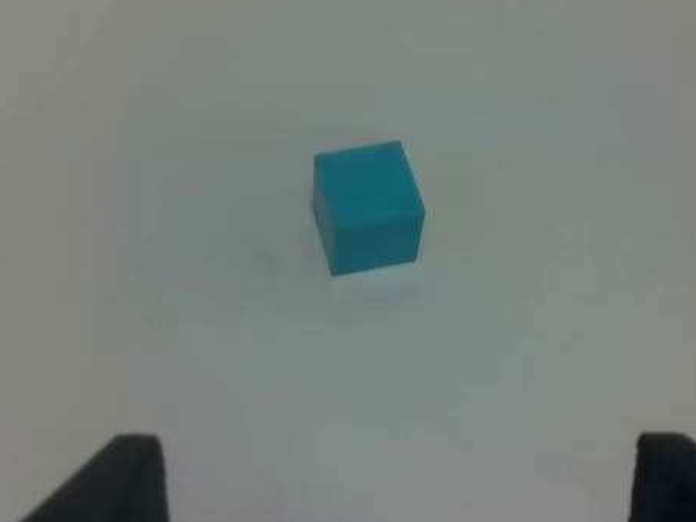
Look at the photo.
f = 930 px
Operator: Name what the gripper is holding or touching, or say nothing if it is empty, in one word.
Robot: Nothing
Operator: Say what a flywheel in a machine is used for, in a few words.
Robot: Storing rotational energy
Operator: What's the distance to the blue cube at column 366, row 206 from the camera position? No need to be exact.
Robot: 40cm
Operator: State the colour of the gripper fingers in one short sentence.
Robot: The gripper fingers are black.
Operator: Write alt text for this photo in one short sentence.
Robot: A single blue cube sits on a plain pale surface, with dark gripper fingers at the bottom corners.
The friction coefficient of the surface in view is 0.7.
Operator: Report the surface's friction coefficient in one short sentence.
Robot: The surface's friction coefficient is 0.7.
